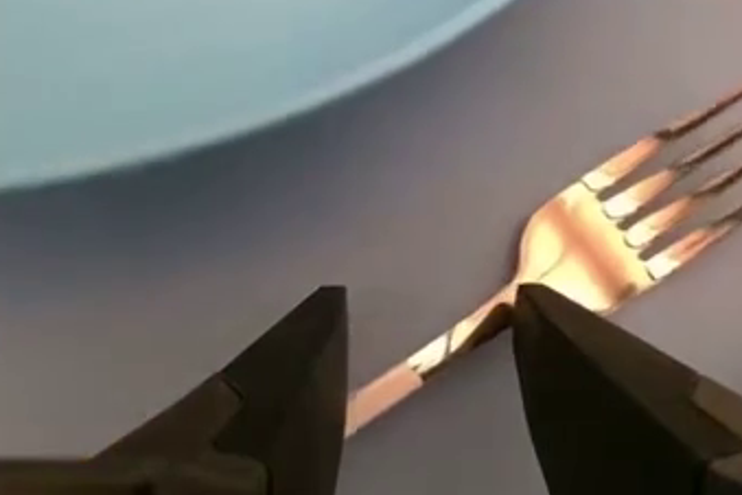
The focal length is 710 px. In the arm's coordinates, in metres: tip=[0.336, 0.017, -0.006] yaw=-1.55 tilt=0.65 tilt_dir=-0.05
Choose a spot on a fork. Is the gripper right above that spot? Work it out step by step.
Fork: at (592, 252)
Spot straight below the gripper: (427, 313)
Error right in the image ≈ 0.027 m
Error up in the image ≈ 0.010 m
Image right, in the arm's axes = (cos(yaw), sin(yaw)) = (cos(-1.55), sin(-1.55)) = (0.021, -1.000)
Image up, in the arm's axes = (-sin(yaw), cos(yaw)) = (1.000, 0.021)
Move = error right * image right + error up * image up = 0.027 * (0.021, -1.000) + 0.010 * (1.000, 0.021) = (0.011, -0.027) m
New position = tip + move = (0.336, 0.017) + (0.011, -0.027) = (0.347, -0.010) m
Distance to move = sqrt(0.011^2 + (-0.027)^2) = 0.029 m
Lined up (within 0.02 m)? 0.029 >= 0.02, so no
